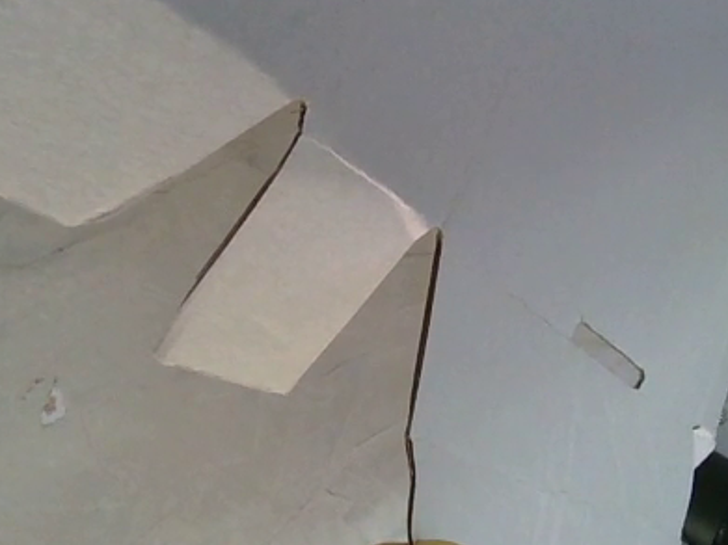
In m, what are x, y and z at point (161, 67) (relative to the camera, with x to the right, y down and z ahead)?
(-0.041, -0.042, 0.153)

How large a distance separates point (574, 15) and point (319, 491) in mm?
171

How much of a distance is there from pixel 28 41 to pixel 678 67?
172 millimetres

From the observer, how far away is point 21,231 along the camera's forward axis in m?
0.15

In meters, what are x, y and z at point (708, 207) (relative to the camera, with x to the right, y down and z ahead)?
(0.106, -0.020, 0.220)

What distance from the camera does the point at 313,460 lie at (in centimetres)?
23.9

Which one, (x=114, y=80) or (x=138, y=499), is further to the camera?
(x=138, y=499)

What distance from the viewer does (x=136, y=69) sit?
15.0 cm

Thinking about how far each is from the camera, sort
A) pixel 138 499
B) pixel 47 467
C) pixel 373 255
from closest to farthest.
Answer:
pixel 47 467
pixel 138 499
pixel 373 255

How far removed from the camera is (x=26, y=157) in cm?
14.3

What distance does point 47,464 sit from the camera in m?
0.17

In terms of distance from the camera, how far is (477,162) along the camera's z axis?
203 mm

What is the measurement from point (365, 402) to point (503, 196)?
8.7 centimetres

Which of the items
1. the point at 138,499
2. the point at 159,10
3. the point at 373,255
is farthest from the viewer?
the point at 373,255

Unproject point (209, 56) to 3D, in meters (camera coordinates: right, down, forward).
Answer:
(-0.032, -0.046, 0.159)

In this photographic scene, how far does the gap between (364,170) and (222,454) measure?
90mm

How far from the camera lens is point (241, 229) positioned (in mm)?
184

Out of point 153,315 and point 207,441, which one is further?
point 207,441

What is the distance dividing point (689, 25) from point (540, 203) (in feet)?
0.23

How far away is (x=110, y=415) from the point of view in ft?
0.59

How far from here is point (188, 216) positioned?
172 mm

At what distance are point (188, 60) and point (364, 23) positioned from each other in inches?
1.80
